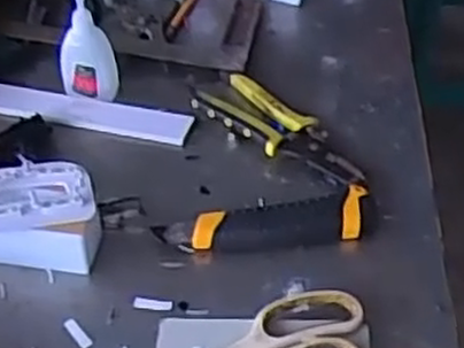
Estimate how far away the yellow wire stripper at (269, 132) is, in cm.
71.0
